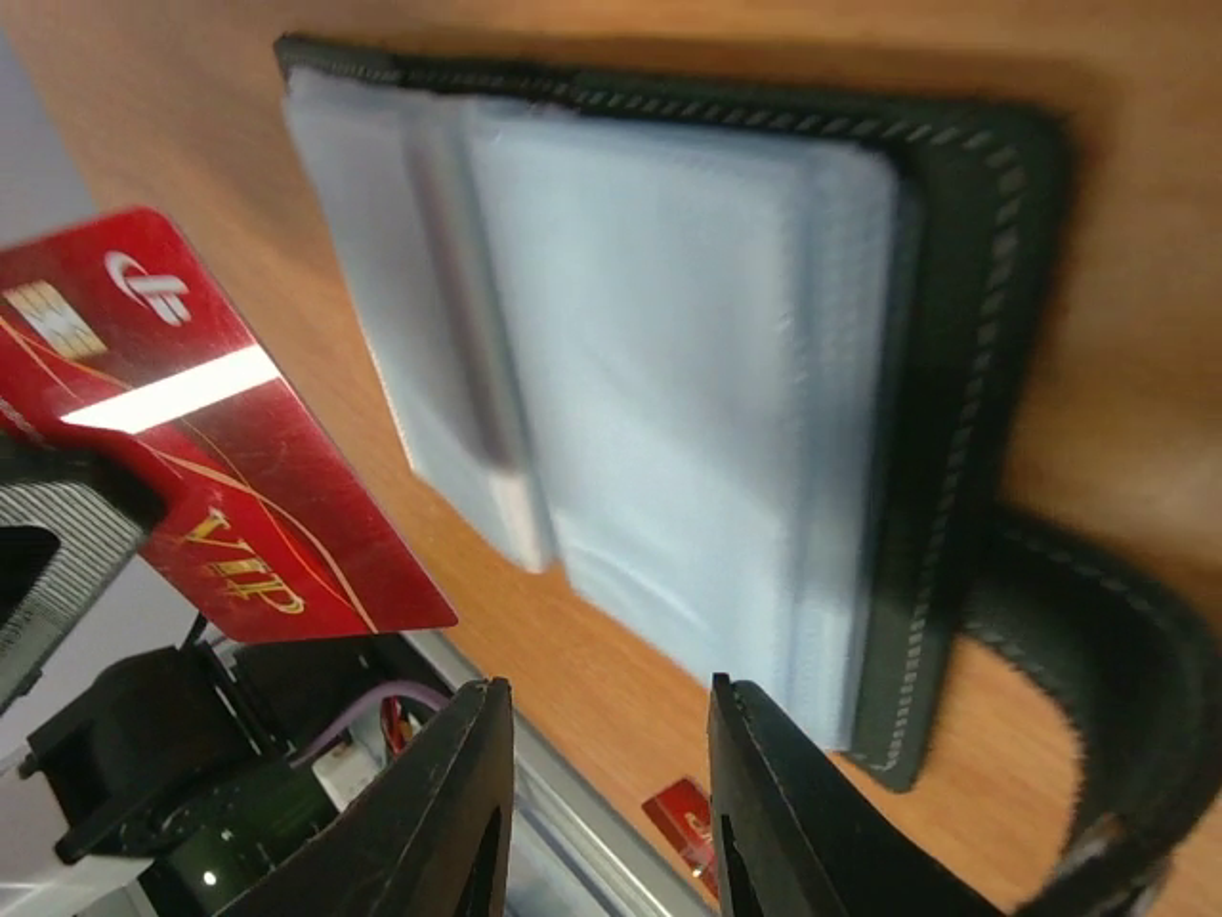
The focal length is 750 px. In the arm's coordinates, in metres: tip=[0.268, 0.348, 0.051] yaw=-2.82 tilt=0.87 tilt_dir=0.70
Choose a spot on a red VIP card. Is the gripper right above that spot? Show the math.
Red VIP card: at (128, 358)
Going straight down, the gripper lands at: (754, 599)
Error right in the picture ≈ -0.072 m
Error up in the picture ≈ 0.029 m
Picture right, in the arm's axes = (cos(yaw), sin(yaw)) = (cos(-2.82), sin(-2.82)) = (-0.949, -0.316)
Picture up, in the arm's axes = (-sin(yaw), cos(yaw)) = (0.316, -0.949)
Move = error right × picture right + error up × picture up = -0.072 × (-0.949, -0.316) + 0.029 × (0.316, -0.949) = (0.077, -0.005) m
Goal = tip + move = (0.268, 0.348) + (0.077, -0.005) = (0.345, 0.343) m
Distance to move = √(0.077² + (-0.005)²) = 0.077 m
Lined up (within 0.02 m)? 0.077 ≥ 0.02, so no
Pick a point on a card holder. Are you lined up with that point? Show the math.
Card holder: at (881, 554)
Going straight down, the gripper lands at: (754, 599)
Error right in the picture ≈ 0.013 m
Error up in the picture ≈ 0.018 m
Picture right, in the arm's axes = (cos(yaw), sin(yaw)) = (cos(-2.82), sin(-2.82)) = (-0.949, -0.316)
Picture up, in the arm's axes = (-sin(yaw), cos(yaw)) = (0.316, -0.949)
Move = error right × picture right + error up × picture up = 0.013 × (-0.949, -0.316) + 0.018 × (0.316, -0.949) = (-0.007, -0.021) m
Goal = tip + move = (0.268, 0.348) + (-0.007, -0.021) = (0.261, 0.327) m
Distance to move = √((-0.007)² + (-0.021)²) = 0.022 m
Lined up (within 0.02 m)? 0.022 ≥ 0.02, so no
